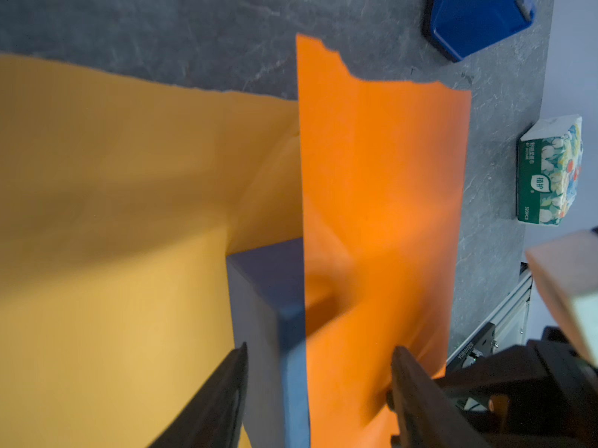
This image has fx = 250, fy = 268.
<question>Which one's further back, the point at (302, 357) or the point at (372, 413)?
(a) the point at (302, 357)
(b) the point at (372, 413)</question>
<answer>(b)</answer>
<question>Report the depth value at the point at (150, 399).
(a) 23.9cm
(b) 38.3cm
(c) 14.9cm</question>
<answer>(c)</answer>
<question>From the camera, how far is the point at (186, 297)?
(a) 49.5cm
(b) 27.2cm
(c) 15.0cm</question>
<answer>(c)</answer>
<question>Find the distance between the point at (191, 267) and the camera.
(a) 9.6cm
(b) 14.8cm
(c) 4.1cm
(d) 6.3cm</question>
<answer>(b)</answer>
<question>From where this photo was taken, how far away is the point at (354, 426)?
(a) 28.4cm
(b) 13.2cm
(c) 6.1cm
(d) 2.8cm</question>
<answer>(b)</answer>
<question>Quick one: depth of the point at (76, 336)?
(a) 1.9cm
(b) 6.7cm
(c) 12.6cm
(d) 3.6cm</question>
<answer>(c)</answer>
